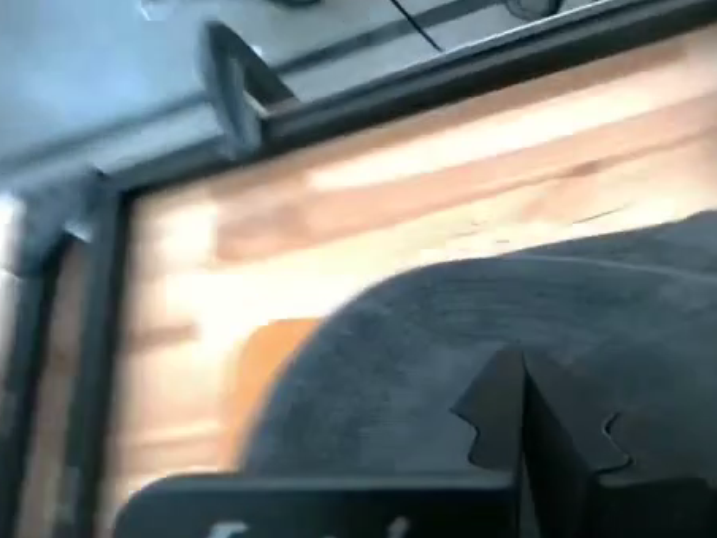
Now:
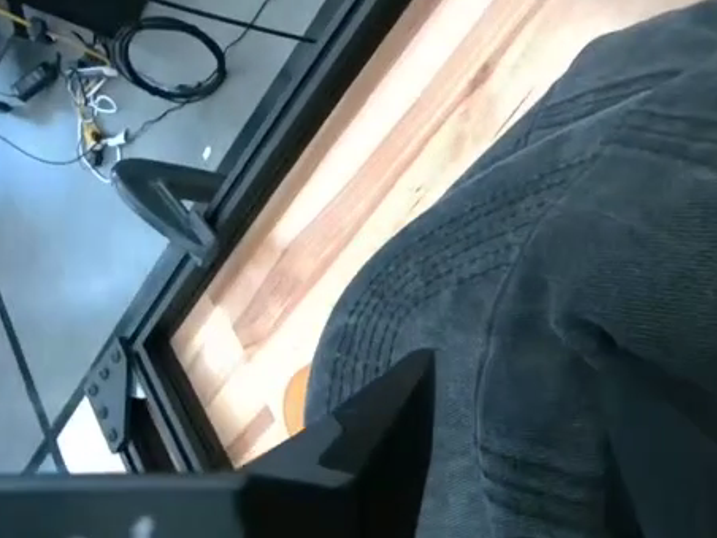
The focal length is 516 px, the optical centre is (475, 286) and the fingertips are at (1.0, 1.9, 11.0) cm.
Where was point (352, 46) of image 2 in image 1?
[493, 71]
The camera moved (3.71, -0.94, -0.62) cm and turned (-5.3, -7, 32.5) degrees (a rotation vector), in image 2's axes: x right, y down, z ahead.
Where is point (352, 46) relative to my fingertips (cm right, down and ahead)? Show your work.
Match in image 1: (493, 71)
Lens distortion: small
Without the rotation = (493, 71) rotated by (5.3, 7, -32.5) degrees = (418, 23)
Parallax in x = 418 - 352 = 66 px
Pixels from centre = 418 - 475 = -57 px
Depth = (focal length × move right - pixels from centre × move ahead) / parallax = (516 × 3.71 - (-57) × (-0.62)) / 66 = (1914.36 - 35.34) / 66 = 1879.02 / 66 = 28.5 cm
Right of the camera = (x - centre x) × depth / focal length = (352 - 475) × 28.5 / 516 = -6.8 cm
Down from the camera = (y - centre y) × depth / focal length = (46 - 286) × 28.5 / 516 = -13.3 cm
Offset = (right, down, depth) - fingertips = (-6.8, -13.3, 28.5) - (1.0, 1.9, 11.0) = (-7.8, -15.2, 17.5) cm
Between the fingers? no
